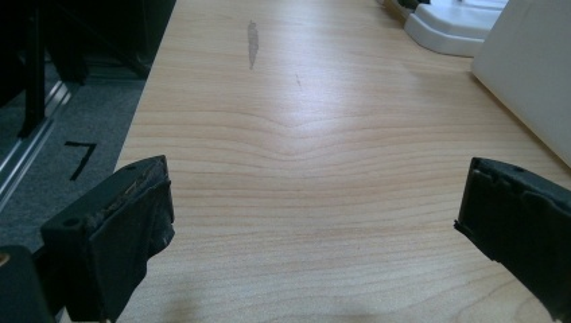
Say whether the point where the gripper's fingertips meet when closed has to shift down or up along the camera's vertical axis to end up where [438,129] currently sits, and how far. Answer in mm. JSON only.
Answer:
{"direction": "up", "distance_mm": 24}

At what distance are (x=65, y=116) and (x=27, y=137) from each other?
4.94 inches

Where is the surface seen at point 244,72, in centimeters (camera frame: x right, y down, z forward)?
(-3.0, -6.5, 21.2)

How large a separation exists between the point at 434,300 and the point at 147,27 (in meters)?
1.225

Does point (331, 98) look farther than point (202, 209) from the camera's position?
Yes

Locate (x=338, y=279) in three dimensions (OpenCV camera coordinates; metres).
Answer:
(0.021, 0.047, 0.116)

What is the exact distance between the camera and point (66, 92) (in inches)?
41.47

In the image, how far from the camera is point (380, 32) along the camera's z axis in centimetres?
30.5

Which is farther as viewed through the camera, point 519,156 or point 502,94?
point 502,94

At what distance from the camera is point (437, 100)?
0.227 m

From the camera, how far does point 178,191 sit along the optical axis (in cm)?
13.4

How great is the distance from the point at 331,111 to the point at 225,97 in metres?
0.070

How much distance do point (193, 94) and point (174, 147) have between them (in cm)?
4.8

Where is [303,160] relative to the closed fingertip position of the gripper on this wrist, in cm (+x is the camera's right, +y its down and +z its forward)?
(0.0, -0.2, 4.8)

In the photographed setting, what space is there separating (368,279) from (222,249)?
0.197 feet

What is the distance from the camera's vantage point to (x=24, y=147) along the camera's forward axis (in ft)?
2.837

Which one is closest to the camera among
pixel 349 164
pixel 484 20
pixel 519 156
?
pixel 349 164

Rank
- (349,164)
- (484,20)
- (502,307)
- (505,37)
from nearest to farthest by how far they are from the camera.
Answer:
(502,307)
(349,164)
(505,37)
(484,20)

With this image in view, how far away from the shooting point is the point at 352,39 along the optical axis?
0.924 ft

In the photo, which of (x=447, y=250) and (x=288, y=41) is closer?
(x=447, y=250)

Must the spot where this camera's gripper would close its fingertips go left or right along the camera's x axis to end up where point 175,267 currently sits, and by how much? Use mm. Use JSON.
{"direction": "left", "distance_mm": 52}

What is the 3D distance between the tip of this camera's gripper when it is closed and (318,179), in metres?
0.041

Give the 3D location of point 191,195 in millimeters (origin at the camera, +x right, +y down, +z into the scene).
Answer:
(-43, 16, 133)

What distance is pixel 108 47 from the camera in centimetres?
101.0

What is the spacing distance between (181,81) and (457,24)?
25.7cm

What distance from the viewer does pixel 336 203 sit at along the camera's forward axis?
14.2cm

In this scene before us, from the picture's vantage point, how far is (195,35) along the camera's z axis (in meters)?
0.239
